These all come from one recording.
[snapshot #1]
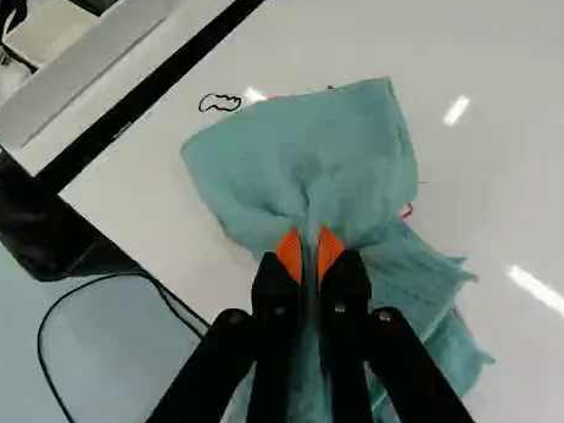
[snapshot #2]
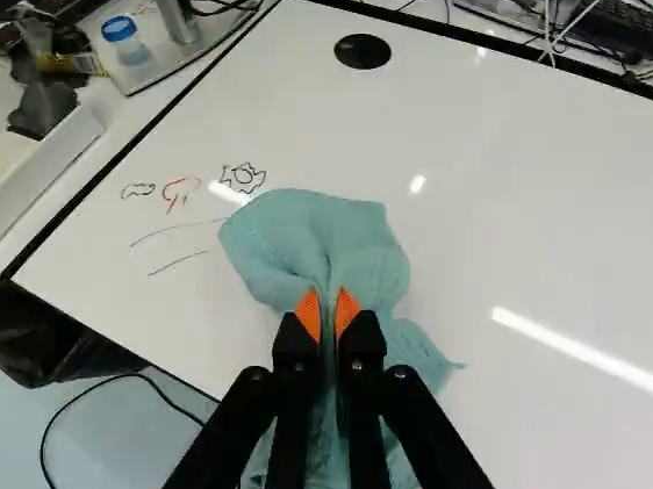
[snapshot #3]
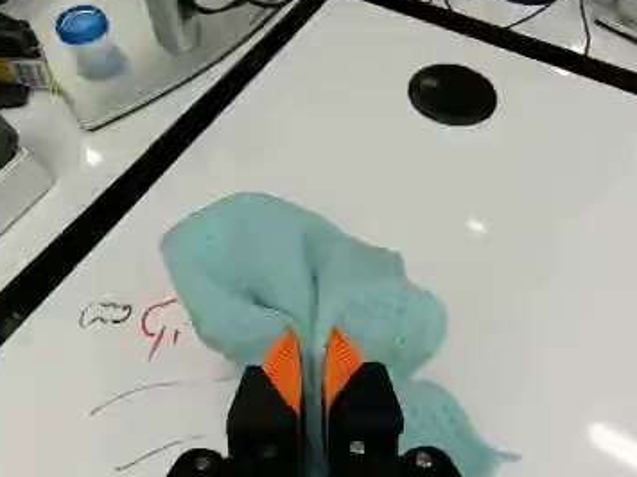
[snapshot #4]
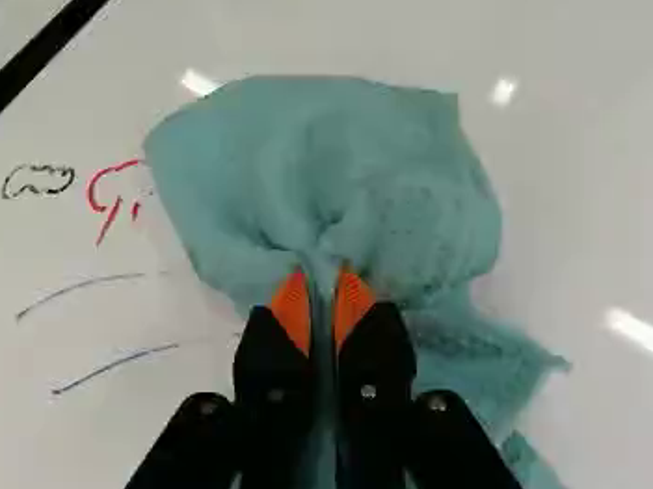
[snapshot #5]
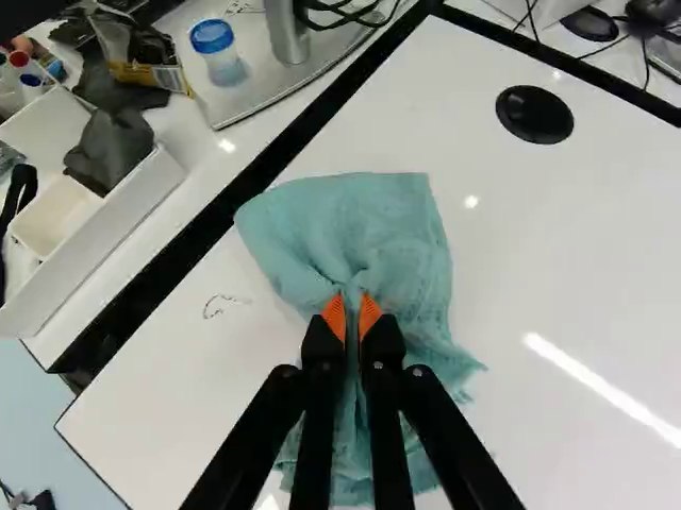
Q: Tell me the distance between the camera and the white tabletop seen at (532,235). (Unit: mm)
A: approximately 237 mm
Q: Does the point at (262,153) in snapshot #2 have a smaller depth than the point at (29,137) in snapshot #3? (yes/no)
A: yes
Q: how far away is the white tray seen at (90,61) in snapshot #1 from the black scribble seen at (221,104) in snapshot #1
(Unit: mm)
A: approximately 181 mm
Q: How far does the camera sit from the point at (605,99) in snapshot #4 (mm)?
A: approximately 260 mm
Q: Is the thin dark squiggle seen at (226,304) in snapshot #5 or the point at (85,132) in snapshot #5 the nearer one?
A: the thin dark squiggle seen at (226,304) in snapshot #5
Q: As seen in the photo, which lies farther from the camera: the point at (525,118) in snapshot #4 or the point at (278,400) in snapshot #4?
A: the point at (525,118) in snapshot #4
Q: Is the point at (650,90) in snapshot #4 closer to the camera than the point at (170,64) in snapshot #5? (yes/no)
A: yes
